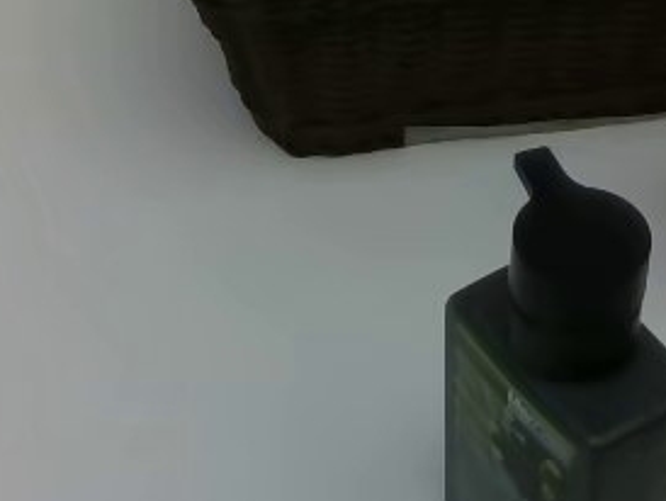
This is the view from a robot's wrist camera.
Q: Given the point at [453, 49] and the point at [516, 460], return the one closer to the camera.
A: The point at [516, 460]
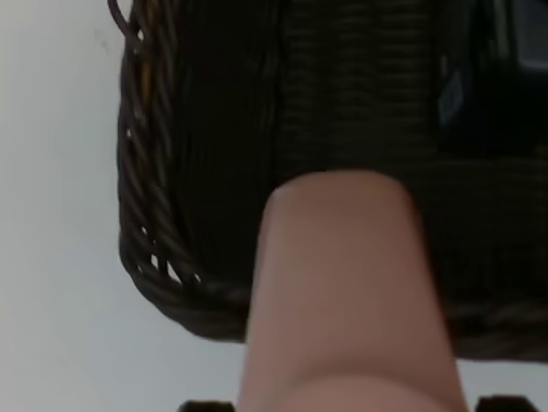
Q: Given the point at [202, 23] and the point at [308, 101], return the one closer to the camera.
A: The point at [202, 23]
